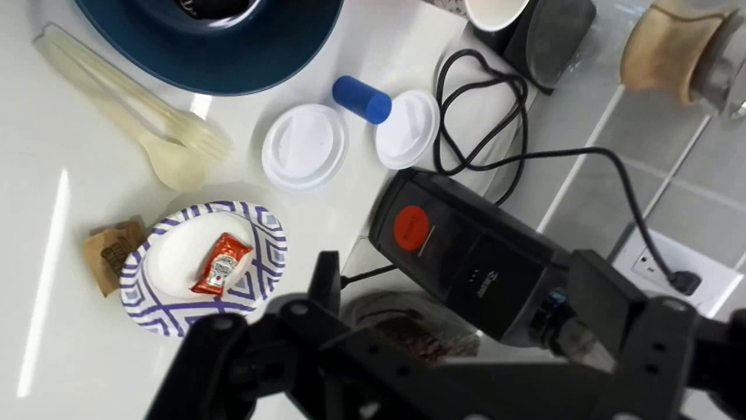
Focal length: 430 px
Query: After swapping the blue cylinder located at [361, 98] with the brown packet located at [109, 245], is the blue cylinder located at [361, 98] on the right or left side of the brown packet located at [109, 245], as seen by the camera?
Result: left
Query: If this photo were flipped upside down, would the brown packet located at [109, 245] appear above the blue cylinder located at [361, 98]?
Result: yes
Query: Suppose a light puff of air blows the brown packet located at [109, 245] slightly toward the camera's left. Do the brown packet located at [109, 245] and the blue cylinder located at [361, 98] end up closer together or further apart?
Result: further apart
